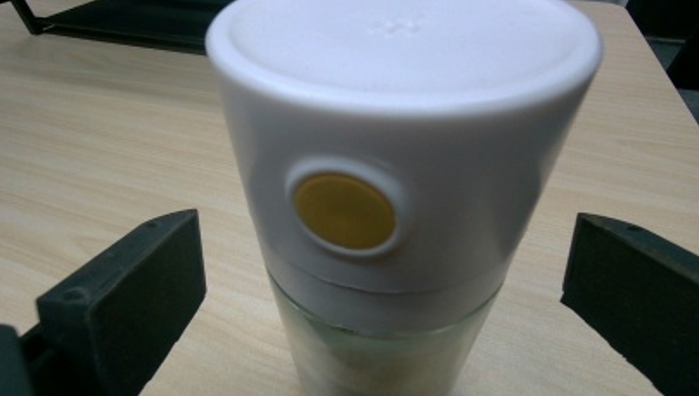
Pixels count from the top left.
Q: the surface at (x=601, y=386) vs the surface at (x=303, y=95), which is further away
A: The surface at (x=601, y=386)
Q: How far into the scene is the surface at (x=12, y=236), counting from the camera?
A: 0.193 metres
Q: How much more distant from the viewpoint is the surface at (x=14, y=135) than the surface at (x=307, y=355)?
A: 0.175 metres
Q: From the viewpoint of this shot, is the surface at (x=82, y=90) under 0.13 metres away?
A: Nope
